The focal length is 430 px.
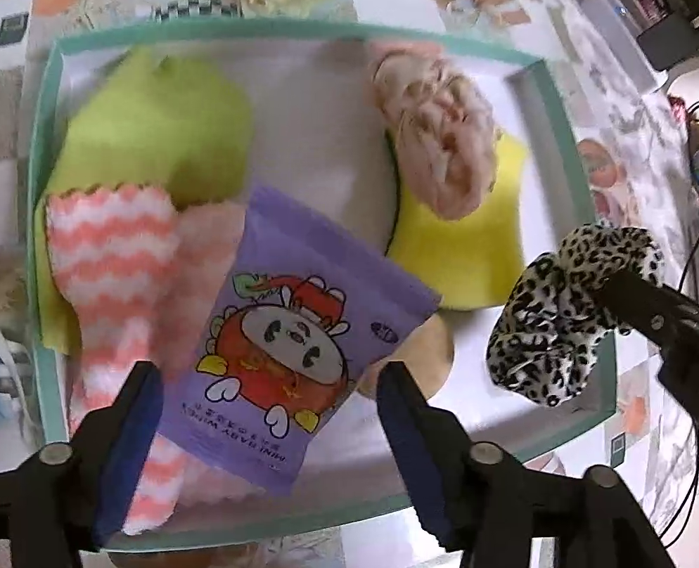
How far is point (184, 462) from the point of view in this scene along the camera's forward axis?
156mm

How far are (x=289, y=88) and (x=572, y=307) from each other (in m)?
0.17

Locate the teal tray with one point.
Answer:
(44, 170)

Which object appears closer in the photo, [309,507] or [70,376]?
[70,376]

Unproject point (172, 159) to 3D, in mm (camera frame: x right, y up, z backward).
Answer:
(-68, 49, -153)

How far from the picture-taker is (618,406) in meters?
0.27

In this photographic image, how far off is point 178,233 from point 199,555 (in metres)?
0.15

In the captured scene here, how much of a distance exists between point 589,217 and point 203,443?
0.805ft

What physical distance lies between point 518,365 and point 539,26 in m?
0.28

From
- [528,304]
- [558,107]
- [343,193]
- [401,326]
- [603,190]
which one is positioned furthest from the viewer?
[603,190]

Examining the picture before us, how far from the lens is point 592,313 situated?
166 mm

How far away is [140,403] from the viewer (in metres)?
0.09

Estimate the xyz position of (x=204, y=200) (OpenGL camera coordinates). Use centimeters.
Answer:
(-5.9, 3.4, -16.8)

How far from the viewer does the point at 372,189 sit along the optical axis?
0.22 metres

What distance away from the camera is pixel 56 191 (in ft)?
0.44

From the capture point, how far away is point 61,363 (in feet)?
0.47

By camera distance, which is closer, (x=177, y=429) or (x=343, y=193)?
(x=177, y=429)

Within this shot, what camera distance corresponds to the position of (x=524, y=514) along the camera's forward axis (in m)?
0.06
